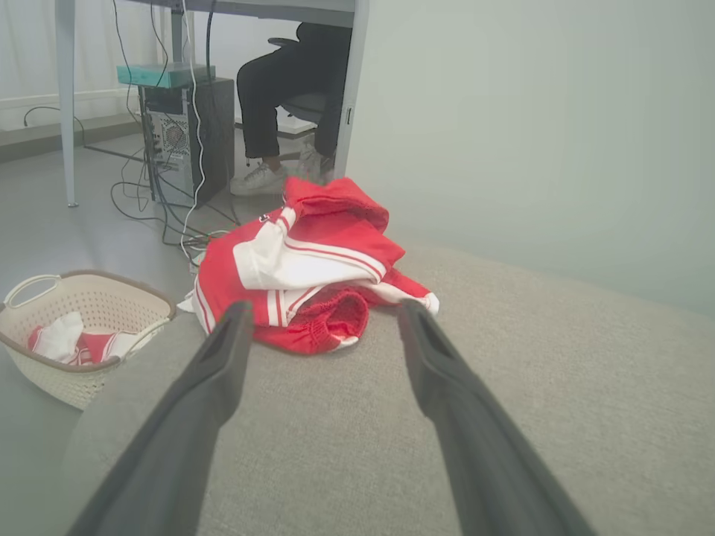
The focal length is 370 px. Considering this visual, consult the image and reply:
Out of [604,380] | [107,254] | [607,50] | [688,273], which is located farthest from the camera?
[107,254]

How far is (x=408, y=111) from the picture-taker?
83.0 centimetres

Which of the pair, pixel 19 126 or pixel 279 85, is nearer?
pixel 279 85

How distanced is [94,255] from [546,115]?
130.0 centimetres

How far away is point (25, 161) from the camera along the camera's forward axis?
1773mm

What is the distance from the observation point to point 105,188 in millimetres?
1587

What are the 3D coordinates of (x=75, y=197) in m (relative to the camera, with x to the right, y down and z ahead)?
(-1.137, -0.287, 1.390)

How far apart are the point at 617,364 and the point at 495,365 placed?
137 mm

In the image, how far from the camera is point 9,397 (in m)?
0.615

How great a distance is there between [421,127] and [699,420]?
2.287ft

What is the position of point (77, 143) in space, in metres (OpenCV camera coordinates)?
(-1.687, -0.759, 2.085)

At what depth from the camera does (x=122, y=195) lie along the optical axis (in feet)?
5.101

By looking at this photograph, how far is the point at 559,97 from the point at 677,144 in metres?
0.233

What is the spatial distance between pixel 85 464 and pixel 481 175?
2.751 feet

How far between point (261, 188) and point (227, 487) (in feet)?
5.506

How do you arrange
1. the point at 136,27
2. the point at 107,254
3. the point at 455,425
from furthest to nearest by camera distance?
the point at 136,27 > the point at 107,254 > the point at 455,425

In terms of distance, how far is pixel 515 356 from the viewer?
36.8 cm

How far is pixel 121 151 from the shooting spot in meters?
2.105

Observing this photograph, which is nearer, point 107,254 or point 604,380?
point 604,380

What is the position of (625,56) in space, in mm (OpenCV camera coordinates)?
(481, -380, 686)

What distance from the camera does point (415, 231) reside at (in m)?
0.940

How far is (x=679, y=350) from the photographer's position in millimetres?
420
